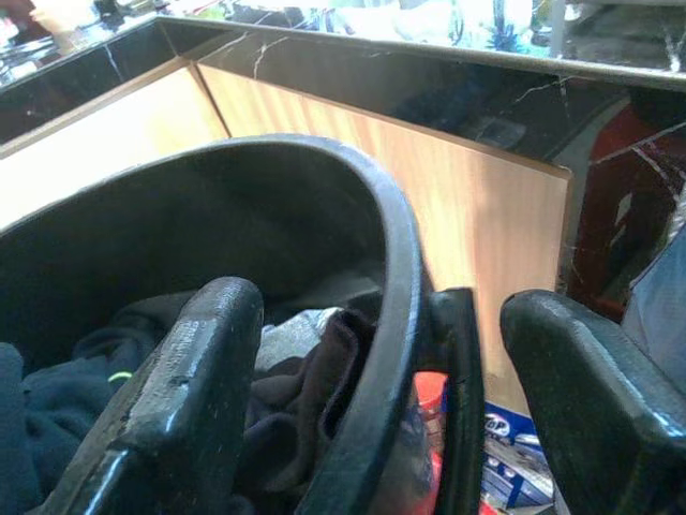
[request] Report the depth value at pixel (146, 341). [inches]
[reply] 11.2 inches.
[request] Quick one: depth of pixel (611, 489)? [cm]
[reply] 6.4 centimetres.
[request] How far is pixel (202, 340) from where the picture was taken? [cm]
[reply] 7.1 centimetres.
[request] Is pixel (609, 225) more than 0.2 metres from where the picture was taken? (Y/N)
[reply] Y.
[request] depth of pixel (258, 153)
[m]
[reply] 0.257 metres.
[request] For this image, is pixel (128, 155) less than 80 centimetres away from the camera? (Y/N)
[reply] N.
